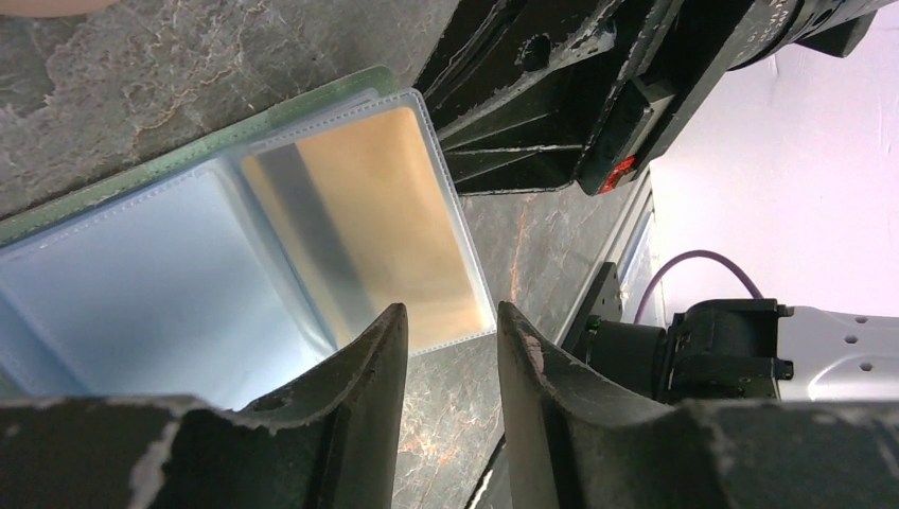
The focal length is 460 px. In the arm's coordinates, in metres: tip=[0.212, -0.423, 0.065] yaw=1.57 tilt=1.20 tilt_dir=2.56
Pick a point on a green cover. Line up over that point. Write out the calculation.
Green cover: pixel (375, 79)
Where the gripper would land: (429, 311)
Gap right in the image ~ 0.008 m, after correcting for the viewing angle (in raw pixels, the point is left of the landing spot)
Gap up in the image ~ 0.089 m
Image right, in the arm's axes = (cos(yaw), sin(yaw)) = (cos(1.57), sin(1.57)) = (0.001, 1.000)
Image up, in the arm's axes = (-sin(yaw), cos(yaw)) = (-1.000, 0.001)
Move = gap right * image right + gap up * image up = 0.008 * (0.001, 1.000) + 0.089 * (-1.000, 0.001) = (-0.089, 0.008) m
Target = tip + move = (0.212, -0.423) + (-0.089, 0.008) = (0.123, -0.415) m
Length of the move = sqrt((-0.089)**2 + 0.008**2) = 0.089 m
Already lined up (within 0.02 m)? 0.089 >= 0.02, so no
